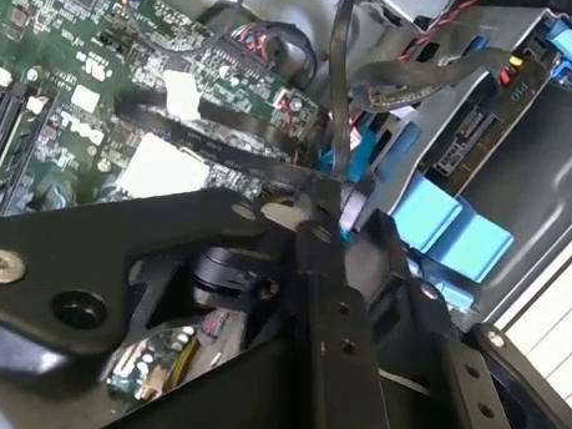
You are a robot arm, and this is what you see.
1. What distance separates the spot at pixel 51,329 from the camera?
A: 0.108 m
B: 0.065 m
B
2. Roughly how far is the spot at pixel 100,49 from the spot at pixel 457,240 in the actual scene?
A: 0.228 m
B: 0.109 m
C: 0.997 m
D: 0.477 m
A
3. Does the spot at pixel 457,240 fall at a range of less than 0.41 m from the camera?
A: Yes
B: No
A
